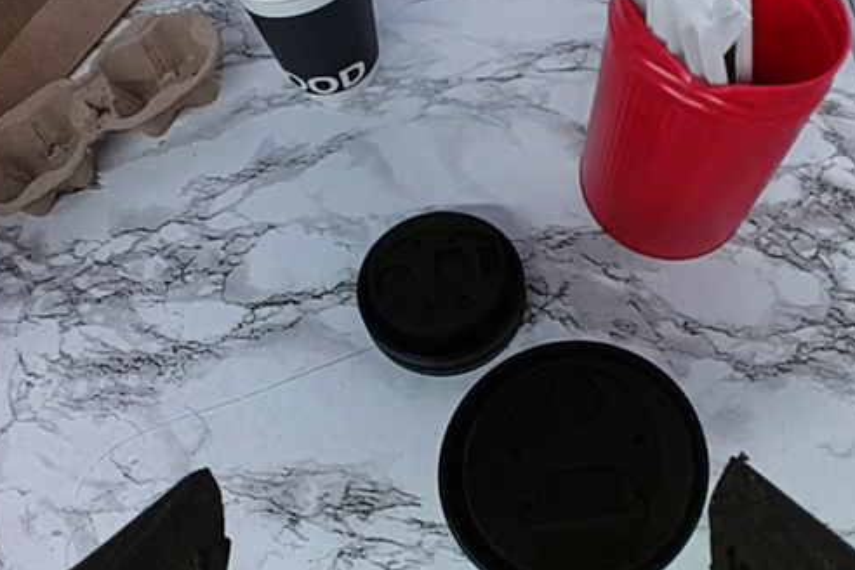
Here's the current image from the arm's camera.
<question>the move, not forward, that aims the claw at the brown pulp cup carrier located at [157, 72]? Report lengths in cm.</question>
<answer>left 23.3 centimetres, up 0.0 centimetres</answer>
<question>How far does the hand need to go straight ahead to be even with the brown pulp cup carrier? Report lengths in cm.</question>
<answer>35.6 centimetres</answer>
